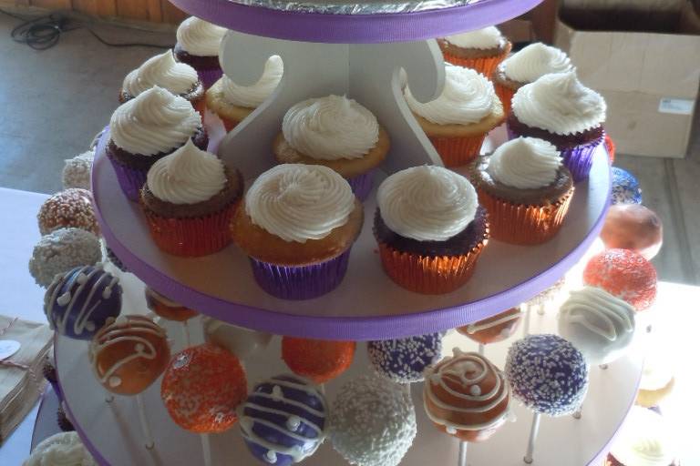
What gripper opening do I need for the cupcake in orange foil wrapper @ (429, 229)? Report lengths in millimetres. 68 mm.
The foil-lined cupcake wrapper @ (429, 269) is how far from the camera? Report lengths in millimetres. 632 mm.
I'm about to grab the purple sprinkled cake pop @ (547, 374). How wide is it? Report lengths in millimetres. 42 mm.
What gripper opening do I need for the cupcake with white frosting @ (298, 229)? Report lengths in millimetres. 70 mm.
the cake pop @ (466, 396) how wide
Report lengths in millimetres. 47 mm.
